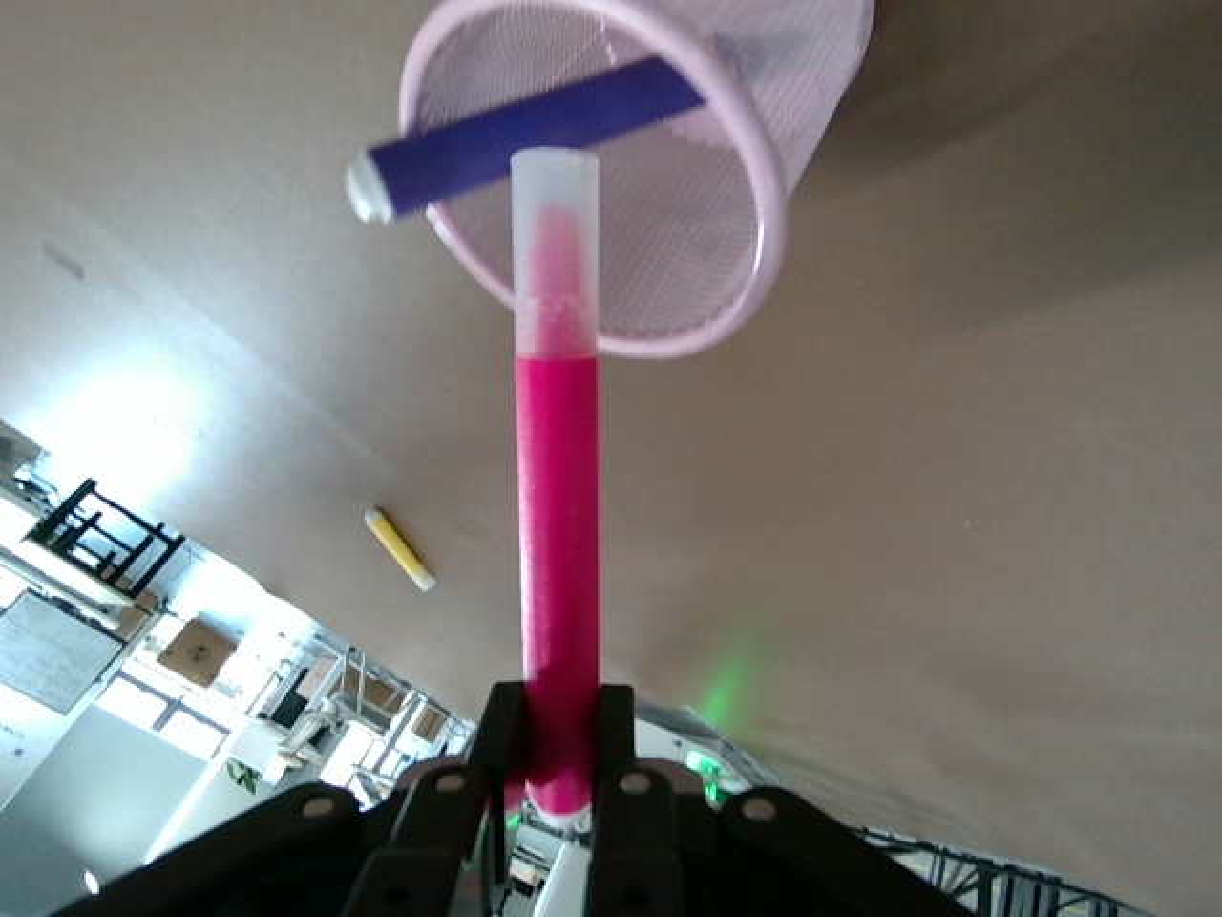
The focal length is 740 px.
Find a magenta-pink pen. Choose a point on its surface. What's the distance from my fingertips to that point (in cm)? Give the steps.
Where the fingertips would meet: pixel (567, 730), depth ≈ 16.4 cm
Magenta-pink pen: pixel (554, 180), depth ≈ 12.2 cm
Forward = object depth - fingertip depth = 12.2 - 16.4 = -4.2 cm
Right of the fingertips ≈ 0.1 cm
Down from the fingertips ≈ -10.6 cm
Total distance = √(forward² + right² + down²) = √((-4.2)² + 0.1² + (-10.6)²) = 11.4 cm
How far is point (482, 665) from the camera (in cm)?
91.4
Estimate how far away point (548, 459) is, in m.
0.134
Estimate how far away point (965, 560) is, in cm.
34.2
